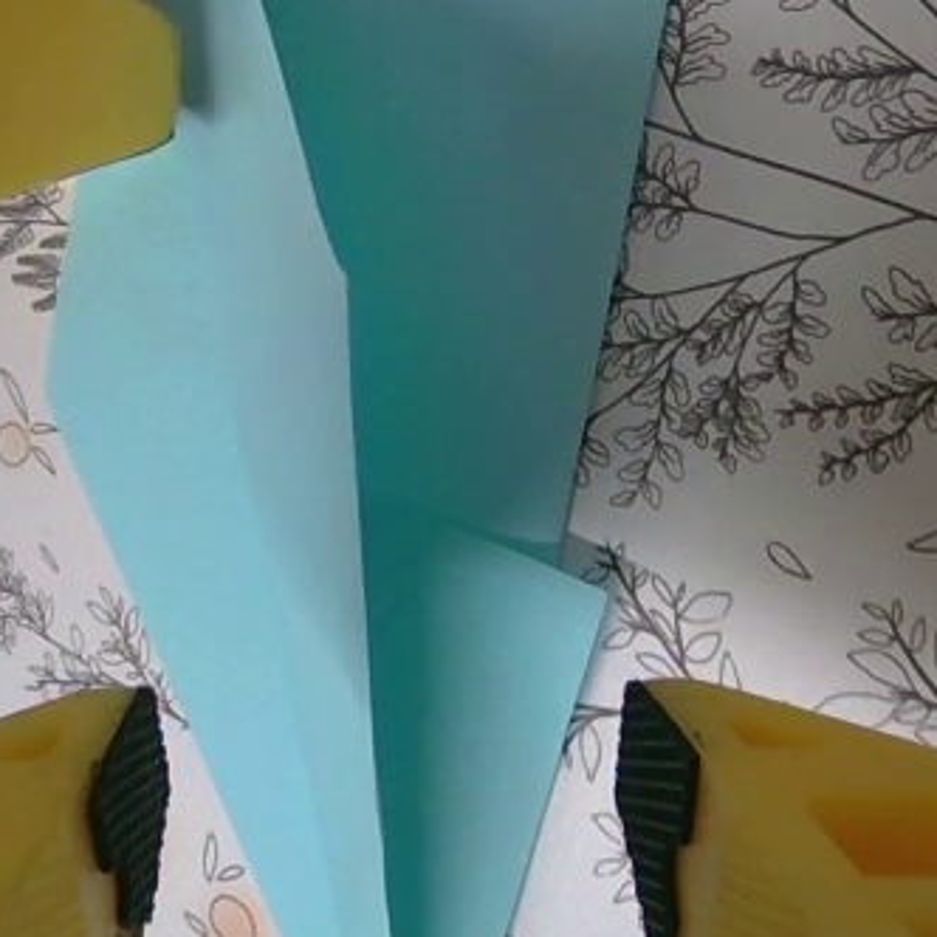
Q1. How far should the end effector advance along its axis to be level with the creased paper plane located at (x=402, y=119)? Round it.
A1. 8 centimeters.

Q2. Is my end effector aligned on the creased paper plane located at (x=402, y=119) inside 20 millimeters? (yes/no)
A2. No.

